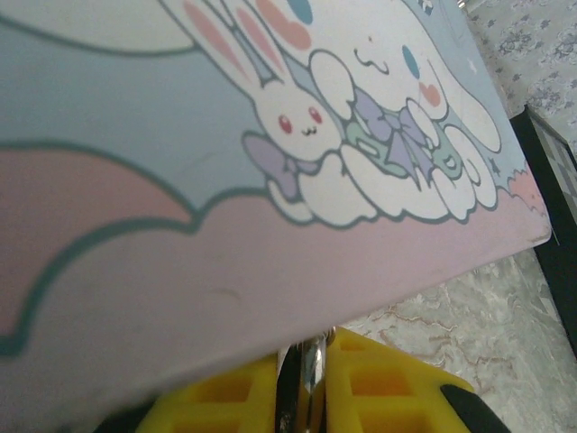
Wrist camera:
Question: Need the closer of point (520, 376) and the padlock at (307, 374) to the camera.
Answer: the padlock at (307, 374)

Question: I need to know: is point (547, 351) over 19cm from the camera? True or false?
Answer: true

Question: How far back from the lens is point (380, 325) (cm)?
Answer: roughly 15.6cm

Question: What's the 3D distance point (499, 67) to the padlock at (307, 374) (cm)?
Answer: roughly 74.2cm

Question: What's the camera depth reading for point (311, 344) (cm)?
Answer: roughly 7.0cm

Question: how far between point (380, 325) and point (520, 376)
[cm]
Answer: roughly 14.8cm

